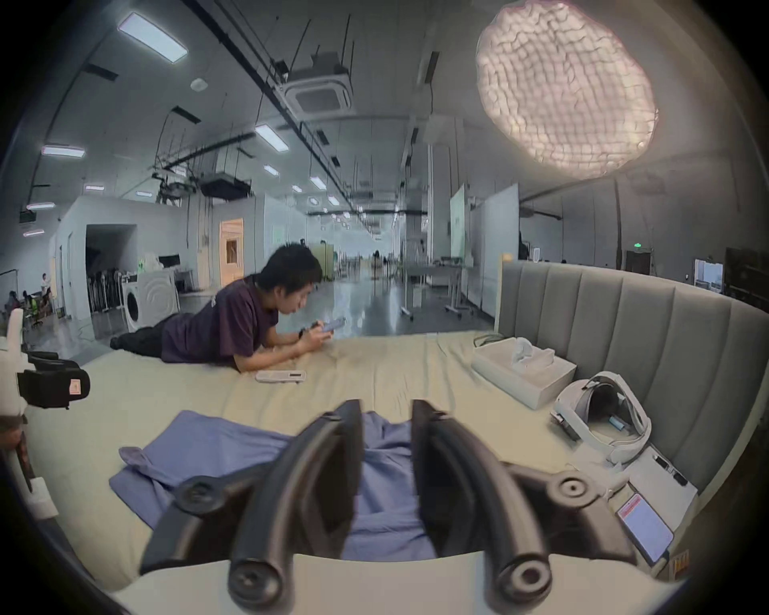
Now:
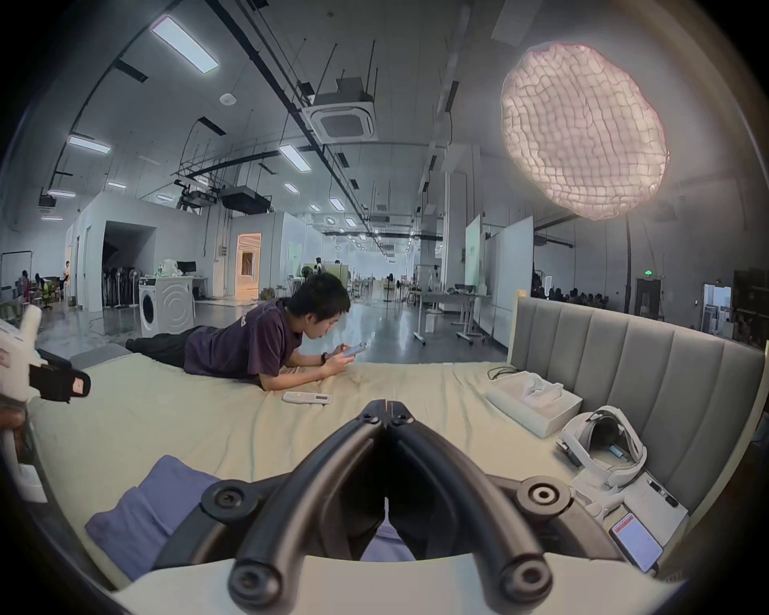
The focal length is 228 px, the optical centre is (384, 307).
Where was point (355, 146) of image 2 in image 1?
[333, 123]
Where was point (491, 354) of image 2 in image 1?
[480, 326]
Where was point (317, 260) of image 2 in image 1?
[302, 241]
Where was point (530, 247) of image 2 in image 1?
[515, 215]
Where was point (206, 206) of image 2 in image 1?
[185, 197]
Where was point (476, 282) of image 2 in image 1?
[462, 253]
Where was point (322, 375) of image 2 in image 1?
[297, 352]
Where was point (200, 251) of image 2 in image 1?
[183, 243]
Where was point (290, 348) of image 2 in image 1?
[263, 326]
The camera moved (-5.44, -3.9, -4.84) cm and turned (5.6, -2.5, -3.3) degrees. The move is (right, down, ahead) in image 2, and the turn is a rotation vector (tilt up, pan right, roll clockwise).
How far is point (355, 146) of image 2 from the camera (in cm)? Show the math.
In image 1: (333, 123)
Lens distortion: too large to triangulate
Depth ≈ 545.0 cm
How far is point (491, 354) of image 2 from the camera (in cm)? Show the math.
In image 1: (480, 326)
Lens distortion: too large to triangulate
Depth ≈ 272.3 cm
